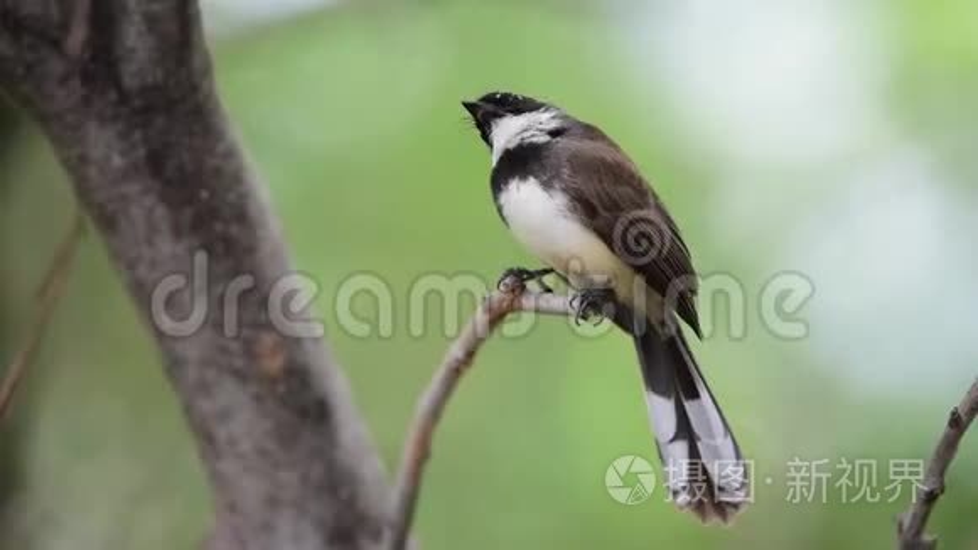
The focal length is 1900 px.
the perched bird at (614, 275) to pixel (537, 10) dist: 21.7 centimeters
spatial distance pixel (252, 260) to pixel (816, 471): 28.1 centimeters
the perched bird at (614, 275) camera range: 69.2 centimeters
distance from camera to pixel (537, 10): 87.0 centimeters
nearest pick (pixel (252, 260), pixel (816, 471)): Pixel (252, 260)
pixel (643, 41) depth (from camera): 85.8 centimeters
